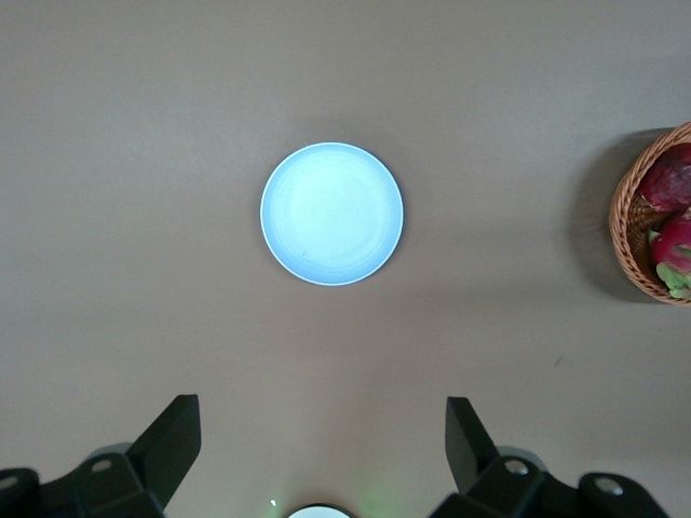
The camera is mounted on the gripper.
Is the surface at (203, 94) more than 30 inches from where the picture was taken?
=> no
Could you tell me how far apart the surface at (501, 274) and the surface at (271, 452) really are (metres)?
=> 0.465 metres
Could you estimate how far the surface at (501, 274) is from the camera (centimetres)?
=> 61.9 centimetres
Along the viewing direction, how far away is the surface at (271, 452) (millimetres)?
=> 685 millimetres
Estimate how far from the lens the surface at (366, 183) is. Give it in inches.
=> 23.2 inches
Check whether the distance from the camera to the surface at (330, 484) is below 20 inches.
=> no
